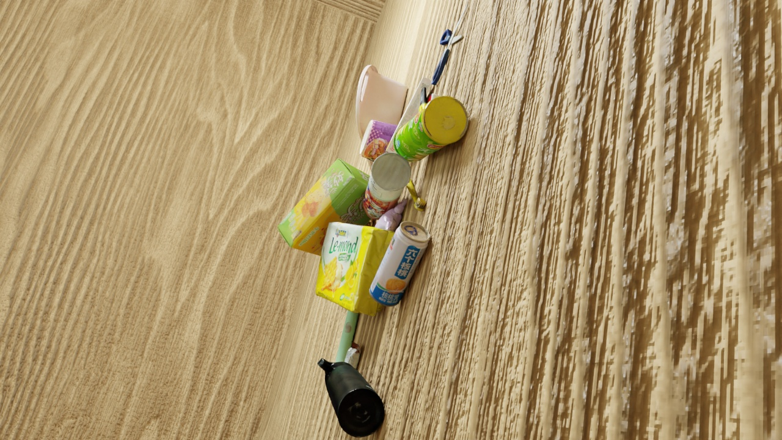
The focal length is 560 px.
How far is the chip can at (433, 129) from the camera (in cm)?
92.6
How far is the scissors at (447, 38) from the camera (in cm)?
112.5
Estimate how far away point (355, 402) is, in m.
0.868
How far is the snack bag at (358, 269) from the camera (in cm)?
108.4
